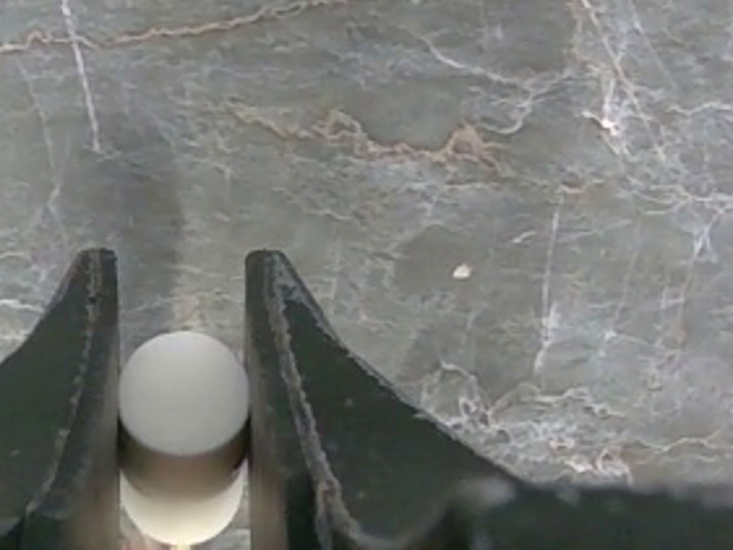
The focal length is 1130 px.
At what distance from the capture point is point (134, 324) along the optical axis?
18.5 centimetres

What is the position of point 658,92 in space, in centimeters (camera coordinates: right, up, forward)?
(5.3, 3.4, 21.3)

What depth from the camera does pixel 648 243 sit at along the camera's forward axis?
0.216 m

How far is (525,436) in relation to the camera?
0.697ft

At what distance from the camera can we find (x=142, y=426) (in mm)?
120

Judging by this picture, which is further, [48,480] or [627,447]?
[627,447]

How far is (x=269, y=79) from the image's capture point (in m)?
0.188

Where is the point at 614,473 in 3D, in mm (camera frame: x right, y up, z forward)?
(44, -35, 220)

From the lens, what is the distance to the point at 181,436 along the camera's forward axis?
0.120 m

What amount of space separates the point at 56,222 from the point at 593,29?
0.102 meters

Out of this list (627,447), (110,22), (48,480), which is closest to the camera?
(48,480)

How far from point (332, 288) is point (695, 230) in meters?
0.071

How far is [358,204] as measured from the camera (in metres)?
0.196

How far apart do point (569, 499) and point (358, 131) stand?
0.528 feet

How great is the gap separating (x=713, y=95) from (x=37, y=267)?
0.417 feet

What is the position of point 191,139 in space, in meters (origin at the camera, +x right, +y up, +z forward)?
(-0.029, 0.023, 0.185)

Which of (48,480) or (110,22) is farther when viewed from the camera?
(110,22)

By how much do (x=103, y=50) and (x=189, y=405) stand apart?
7.8cm

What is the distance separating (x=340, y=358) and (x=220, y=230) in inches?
3.36

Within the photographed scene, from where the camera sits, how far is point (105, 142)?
180mm

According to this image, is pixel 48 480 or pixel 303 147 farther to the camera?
pixel 303 147

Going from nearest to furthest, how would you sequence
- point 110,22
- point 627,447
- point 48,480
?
1. point 48,480
2. point 110,22
3. point 627,447

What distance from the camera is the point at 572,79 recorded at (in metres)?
0.207
